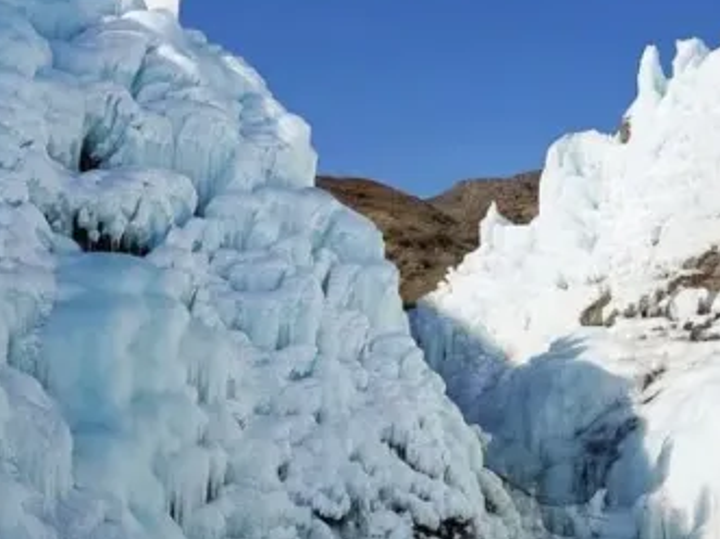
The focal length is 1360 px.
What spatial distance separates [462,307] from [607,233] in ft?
20.9

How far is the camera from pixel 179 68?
27.5 meters

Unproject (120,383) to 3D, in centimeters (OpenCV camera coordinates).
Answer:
(-376, 179, 2122)

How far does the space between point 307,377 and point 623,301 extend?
2110cm

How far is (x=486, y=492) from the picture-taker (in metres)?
32.2

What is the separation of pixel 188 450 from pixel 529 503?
50.5ft

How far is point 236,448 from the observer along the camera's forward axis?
2387 cm

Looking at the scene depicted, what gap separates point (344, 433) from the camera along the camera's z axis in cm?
2642

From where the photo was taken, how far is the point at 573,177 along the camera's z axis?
5340 centimetres

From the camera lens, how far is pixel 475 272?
54.5m

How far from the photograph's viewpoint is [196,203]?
1044 inches

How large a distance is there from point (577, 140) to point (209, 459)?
3550 cm

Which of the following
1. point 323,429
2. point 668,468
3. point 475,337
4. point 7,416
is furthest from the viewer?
point 475,337

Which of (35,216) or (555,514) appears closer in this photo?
(35,216)

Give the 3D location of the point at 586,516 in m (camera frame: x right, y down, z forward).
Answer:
(6.06, 6.62, 36.62)

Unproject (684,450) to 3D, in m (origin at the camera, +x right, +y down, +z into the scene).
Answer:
(8.09, 4.54, 34.13)

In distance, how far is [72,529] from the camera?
18737mm

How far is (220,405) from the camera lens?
77.5 feet

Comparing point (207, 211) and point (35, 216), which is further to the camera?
point (207, 211)

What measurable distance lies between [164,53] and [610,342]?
65.9 feet

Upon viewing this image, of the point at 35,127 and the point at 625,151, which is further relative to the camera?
the point at 625,151

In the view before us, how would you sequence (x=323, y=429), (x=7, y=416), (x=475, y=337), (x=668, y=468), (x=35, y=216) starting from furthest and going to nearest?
(x=475, y=337)
(x=668, y=468)
(x=323, y=429)
(x=35, y=216)
(x=7, y=416)

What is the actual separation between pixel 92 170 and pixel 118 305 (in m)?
4.88
